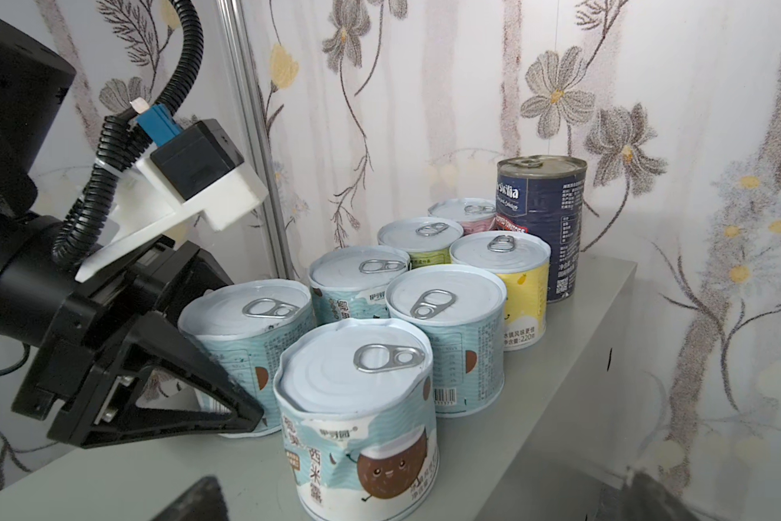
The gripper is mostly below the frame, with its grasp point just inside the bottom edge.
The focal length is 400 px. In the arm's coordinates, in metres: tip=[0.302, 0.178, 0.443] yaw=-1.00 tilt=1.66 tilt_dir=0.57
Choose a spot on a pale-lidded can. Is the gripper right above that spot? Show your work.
Pale-lidded can: pixel (251, 319)
Going straight down, the gripper lands: below the image
Gap right in the image ≈ -0.099 m
Gap up in the image ≈ 0.137 m
Image right, in the arm's axes = (cos(yaw), sin(yaw)) = (cos(-1.00), sin(-1.00)) = (0.540, -0.841)
Image up, in the arm's axes = (-sin(yaw), cos(yaw)) = (0.841, 0.540)
Move = gap right × image right + gap up × image up = -0.099 × (0.540, -0.841) + 0.137 × (0.841, 0.540) = (0.062, 0.157) m
Target = tip + move = (0.302, 0.178) + (0.062, 0.157) = (0.364, 0.335) m
Length of the move = √(0.062² + 0.157²) = 0.169 m
Lined up (within 0.02 m)? 0.169 ≥ 0.02, so no
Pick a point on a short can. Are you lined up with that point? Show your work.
Short can: pixel (424, 237)
Going straight down, the gripper lands: below the image
Gap right in the image ≈ 0.004 m
Gap up in the image ≈ 0.256 m
Image right, in the arm's axes = (cos(yaw), sin(yaw)) = (cos(-1.00), sin(-1.00)) = (0.540, -0.841)
Image up, in the arm's axes = (-sin(yaw), cos(yaw)) = (0.841, 0.540)
Move = gap right × image right + gap up × image up = 0.004 × (0.540, -0.841) + 0.256 × (0.841, 0.540) = (0.217, 0.135) m
Target = tip + move = (0.302, 0.178) + (0.217, 0.135) = (0.519, 0.313) m
Length of the move = √(0.217² + 0.135²) = 0.256 m
Lined up (within 0.02 m)? 0.256 ≥ 0.02, so no
